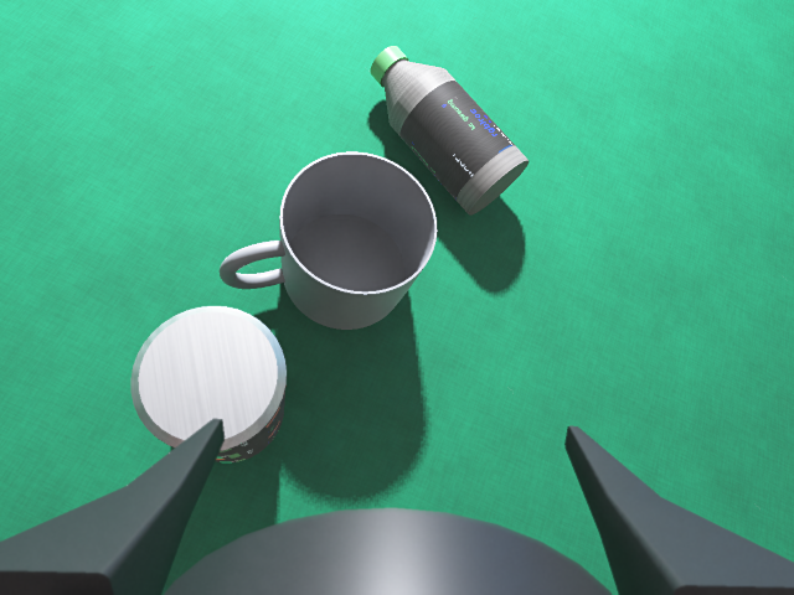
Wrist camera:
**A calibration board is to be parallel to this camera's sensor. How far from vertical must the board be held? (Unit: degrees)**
67

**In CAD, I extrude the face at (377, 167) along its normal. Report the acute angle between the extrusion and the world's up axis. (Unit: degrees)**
90

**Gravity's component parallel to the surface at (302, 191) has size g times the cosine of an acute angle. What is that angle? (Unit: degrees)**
0

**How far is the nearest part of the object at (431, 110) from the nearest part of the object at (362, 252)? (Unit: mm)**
52

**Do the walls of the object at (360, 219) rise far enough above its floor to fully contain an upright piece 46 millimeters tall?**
Yes

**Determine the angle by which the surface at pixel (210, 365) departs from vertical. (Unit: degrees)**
90

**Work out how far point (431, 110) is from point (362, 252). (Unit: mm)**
116

